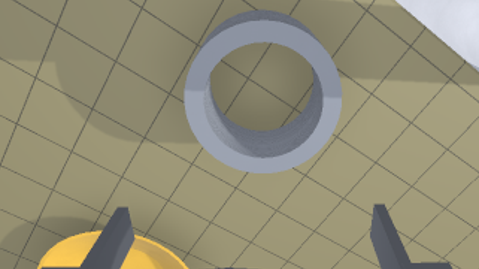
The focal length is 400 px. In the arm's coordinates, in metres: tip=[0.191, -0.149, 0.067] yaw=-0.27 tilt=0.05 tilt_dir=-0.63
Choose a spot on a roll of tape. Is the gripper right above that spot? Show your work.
Roll of tape: pixel (266, 142)
Going straight down, the gripper lands at: (251, 91)
Offset right in the picture ≈ 0.010 m
Offset up in the picture ≈ -0.032 m
Picture right, in the arm's axes = (cos(yaw), sin(yaw)) = (cos(-0.27), sin(-0.27)) = (0.964, -0.267)
Picture up, in the arm's axes = (-sin(yaw), cos(yaw)) = (0.267, 0.964)
Move = offset right × picture right + offset up × picture up = 0.010 × (0.964, -0.267) + (-0.032) × (0.267, 0.964) = (0.001, -0.034) m
Goal = tip + move = (0.191, -0.149) + (0.001, -0.034) = (0.192, -0.183) m
Length of the move = √(0.001² + (-0.034)²) = 0.034 m
Lined up (within 0.02 m)? 0.034 ≥ 0.02, so no
